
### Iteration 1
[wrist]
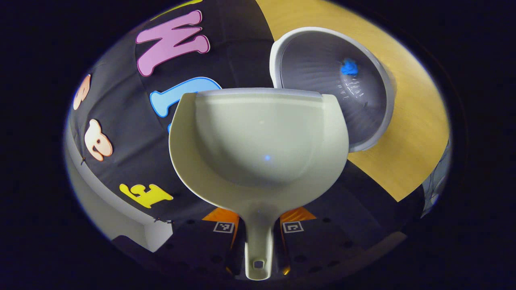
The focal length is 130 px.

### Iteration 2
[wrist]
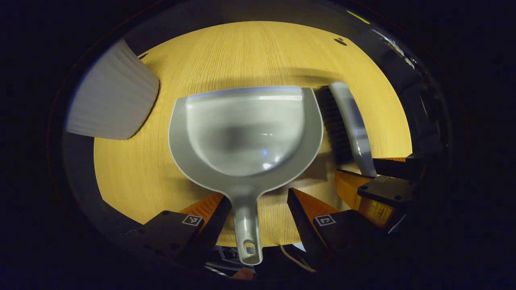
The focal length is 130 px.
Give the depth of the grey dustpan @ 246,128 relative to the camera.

0.143 meters

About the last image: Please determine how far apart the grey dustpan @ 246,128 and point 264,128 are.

0.020 meters

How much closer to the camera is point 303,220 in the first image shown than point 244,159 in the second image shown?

0.054 meters

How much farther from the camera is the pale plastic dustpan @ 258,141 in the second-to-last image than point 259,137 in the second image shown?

0.022 meters

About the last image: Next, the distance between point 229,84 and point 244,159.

0.110 meters

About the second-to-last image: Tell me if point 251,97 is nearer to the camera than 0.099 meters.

no

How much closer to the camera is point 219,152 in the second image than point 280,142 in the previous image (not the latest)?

0.023 meters

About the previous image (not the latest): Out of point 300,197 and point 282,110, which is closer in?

point 300,197

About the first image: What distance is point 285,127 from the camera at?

0.163 meters

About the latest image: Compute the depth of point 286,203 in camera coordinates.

0.144 meters

